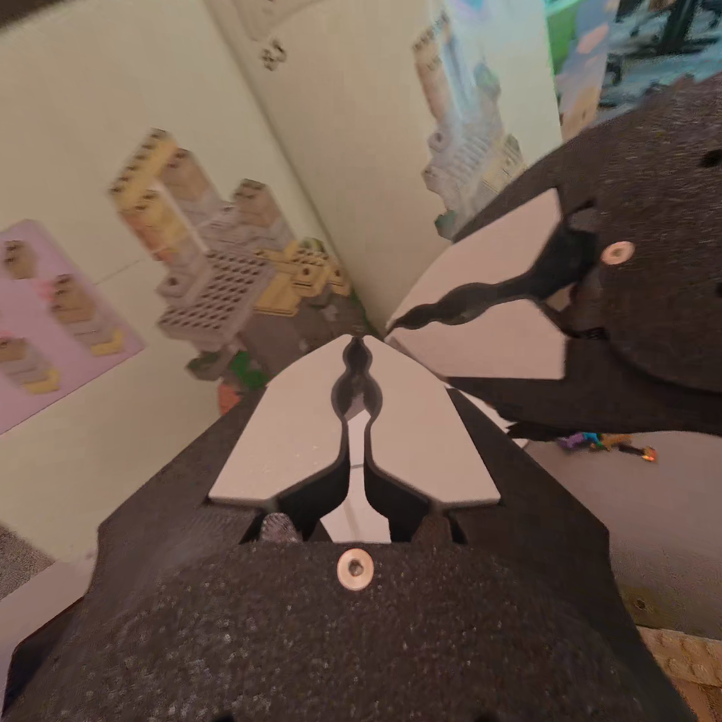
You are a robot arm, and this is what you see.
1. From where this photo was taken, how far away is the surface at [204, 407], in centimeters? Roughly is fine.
15
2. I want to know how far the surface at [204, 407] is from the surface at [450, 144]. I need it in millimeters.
171
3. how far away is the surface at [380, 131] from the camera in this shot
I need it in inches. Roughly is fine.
5
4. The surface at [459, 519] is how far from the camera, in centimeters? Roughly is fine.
6
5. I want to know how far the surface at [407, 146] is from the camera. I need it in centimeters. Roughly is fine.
13
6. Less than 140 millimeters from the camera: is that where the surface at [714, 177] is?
yes
